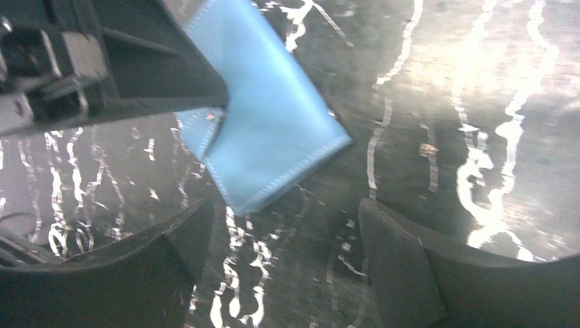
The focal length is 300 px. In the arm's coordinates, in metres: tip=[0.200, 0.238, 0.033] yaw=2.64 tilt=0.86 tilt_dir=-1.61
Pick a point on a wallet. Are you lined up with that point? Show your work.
Wallet: pixel (262, 140)
Spot straight below the gripper: (303, 196)
Gap right in the image ≈ -0.013 m
Gap up in the image ≈ 0.032 m
Image right, in the arm's axes = (cos(yaw), sin(yaw)) = (cos(2.64), sin(2.64)) = (-0.877, 0.481)
Image up, in the arm's axes = (-sin(yaw), cos(yaw)) = (-0.481, -0.877)
Move = gap right × image right + gap up × image up = -0.013 × (-0.877, 0.481) + 0.032 × (-0.481, -0.877) = (-0.004, -0.034) m
New position = tip + move = (0.200, 0.238) + (-0.004, -0.034) = (0.196, 0.204) m
Length of the move = √((-0.004)² + (-0.034)²) = 0.034 m
Lined up (within 0.02 m)? 0.034 ≥ 0.02, so no
